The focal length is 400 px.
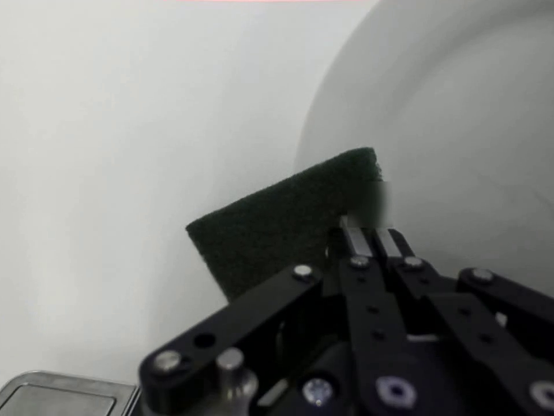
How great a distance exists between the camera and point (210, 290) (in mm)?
238

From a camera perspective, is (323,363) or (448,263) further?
(448,263)

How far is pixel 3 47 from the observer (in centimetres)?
19.9

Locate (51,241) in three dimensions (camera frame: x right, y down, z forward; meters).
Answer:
(-0.133, 0.020, 0.232)

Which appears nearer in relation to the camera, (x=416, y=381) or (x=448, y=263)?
(x=416, y=381)

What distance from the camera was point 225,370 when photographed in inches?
3.37

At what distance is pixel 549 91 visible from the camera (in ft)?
0.63

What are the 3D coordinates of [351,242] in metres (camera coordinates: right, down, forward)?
(0.027, 0.013, 0.146)

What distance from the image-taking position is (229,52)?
0.638ft

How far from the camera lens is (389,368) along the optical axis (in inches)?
2.98

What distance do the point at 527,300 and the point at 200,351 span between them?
90 mm

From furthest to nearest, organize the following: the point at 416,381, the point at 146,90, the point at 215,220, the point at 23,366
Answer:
the point at 23,366
the point at 146,90
the point at 215,220
the point at 416,381

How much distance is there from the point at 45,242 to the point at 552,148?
0.28m

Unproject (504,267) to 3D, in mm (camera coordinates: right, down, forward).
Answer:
(125, 33, 219)

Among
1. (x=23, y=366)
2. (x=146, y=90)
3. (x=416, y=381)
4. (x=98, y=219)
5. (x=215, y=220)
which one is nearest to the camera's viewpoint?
(x=416, y=381)

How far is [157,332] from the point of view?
249 mm

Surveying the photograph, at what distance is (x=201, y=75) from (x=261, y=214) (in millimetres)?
81

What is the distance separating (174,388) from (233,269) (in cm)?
9.4

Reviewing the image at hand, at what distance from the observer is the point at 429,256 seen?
219 millimetres

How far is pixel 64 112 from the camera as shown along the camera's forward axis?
208mm

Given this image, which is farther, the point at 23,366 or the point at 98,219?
the point at 23,366

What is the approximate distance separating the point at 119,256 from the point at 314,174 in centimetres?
13.4

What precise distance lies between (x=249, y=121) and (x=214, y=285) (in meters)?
0.10
